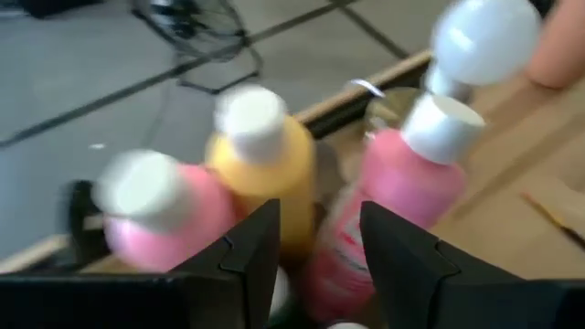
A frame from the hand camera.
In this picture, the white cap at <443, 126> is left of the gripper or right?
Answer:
right
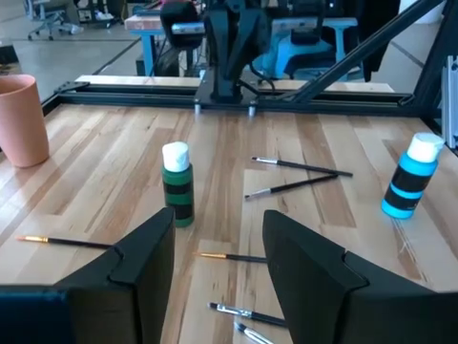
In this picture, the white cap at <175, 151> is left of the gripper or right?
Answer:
left
